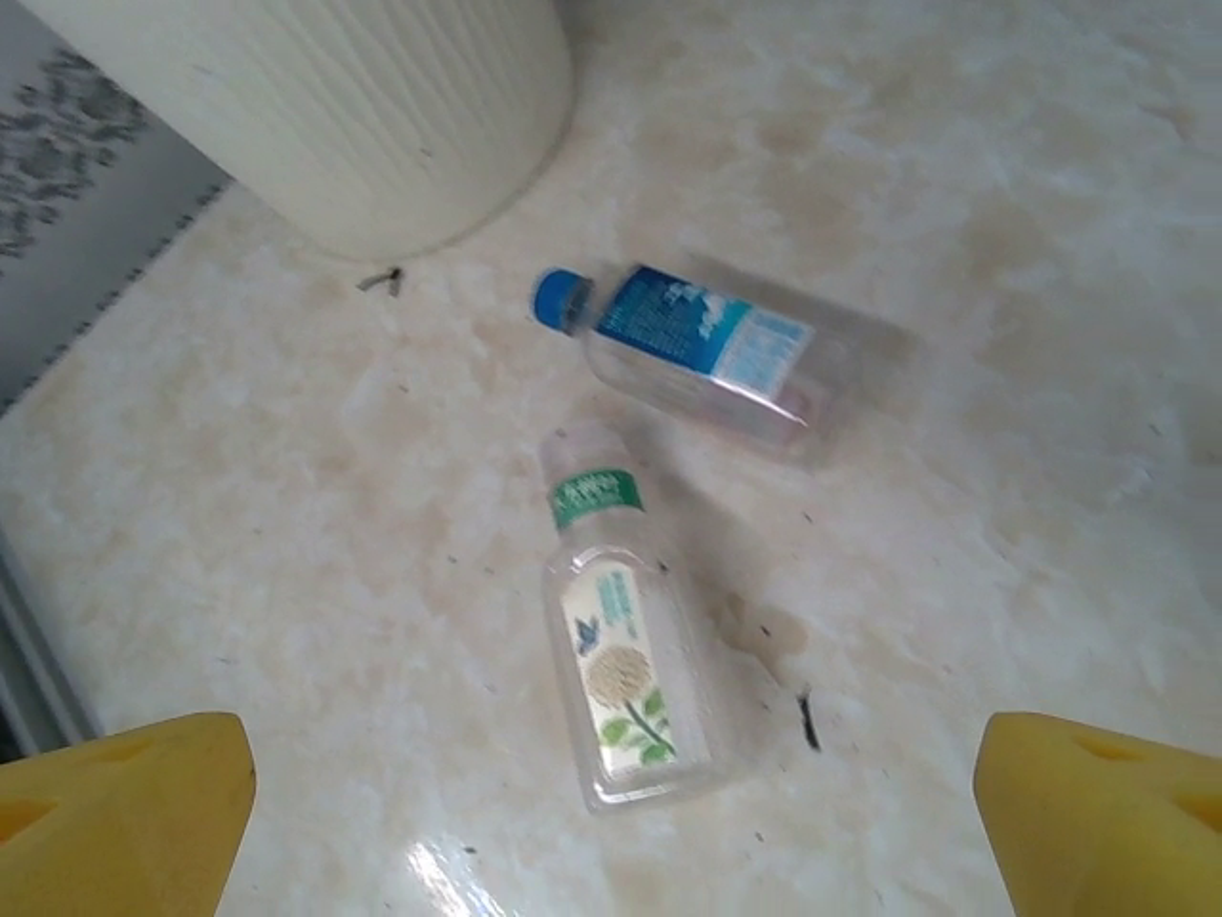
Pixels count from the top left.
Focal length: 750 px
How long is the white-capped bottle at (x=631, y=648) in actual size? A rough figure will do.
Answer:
Approx. 157 mm
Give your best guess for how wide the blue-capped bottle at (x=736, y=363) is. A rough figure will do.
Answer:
Approx. 59 mm
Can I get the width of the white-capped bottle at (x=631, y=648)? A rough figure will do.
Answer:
Approx. 54 mm
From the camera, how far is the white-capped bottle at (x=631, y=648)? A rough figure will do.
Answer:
Approx. 278 mm
